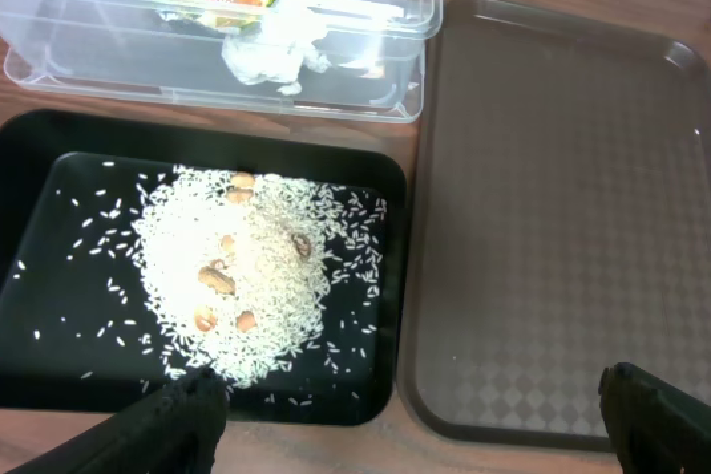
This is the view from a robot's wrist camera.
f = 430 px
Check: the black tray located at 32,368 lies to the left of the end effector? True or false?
true

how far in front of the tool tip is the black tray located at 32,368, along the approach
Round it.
0.13 m

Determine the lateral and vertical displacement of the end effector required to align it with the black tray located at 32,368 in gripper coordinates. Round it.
0.24 m to the left and 0.12 m down

